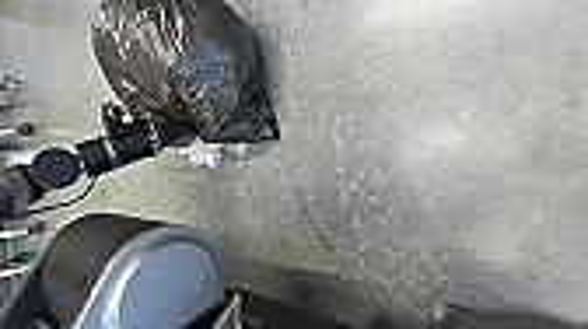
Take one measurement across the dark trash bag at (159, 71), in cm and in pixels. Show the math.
Actual size: about 25.4 cm
Edges: (103, 71), (257, 71)
Apparent size = 257 - 103 = 154 px
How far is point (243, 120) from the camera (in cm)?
52.1
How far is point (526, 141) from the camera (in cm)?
34.1
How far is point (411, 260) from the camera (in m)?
0.428
